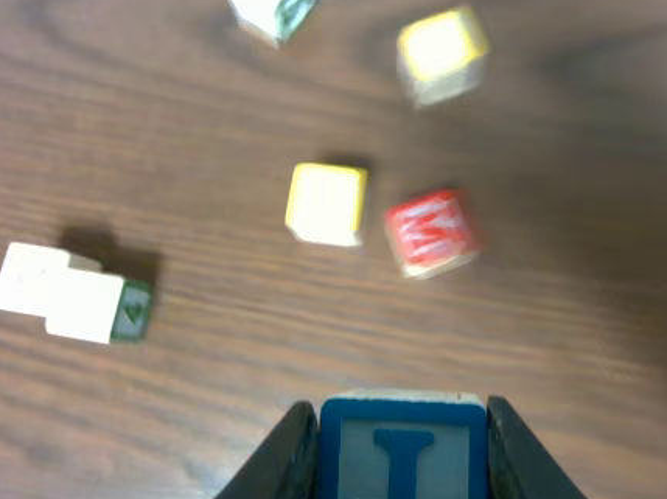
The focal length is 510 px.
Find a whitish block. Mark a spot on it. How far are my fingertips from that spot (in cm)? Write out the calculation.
Where the fingertips would meet: at (390, 444), depth ~ 9.5 cm
Whitish block: at (34, 263), depth ~ 23.6 cm
Ahead = object depth - fingertip depth = 23.6 - 9.5 = 14.1 cm
Right of the fingertips ~ -16.8 cm
Down from the fingertips ~ -3.3 cm
Distance = sqrt(ahead**2 + right**2 + down**2) = sqrt(14.1**2 + (-16.8)**2 + (-3.3)**2) = 22.2 cm
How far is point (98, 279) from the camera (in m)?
0.233
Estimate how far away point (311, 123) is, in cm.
27.9
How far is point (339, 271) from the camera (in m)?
0.262
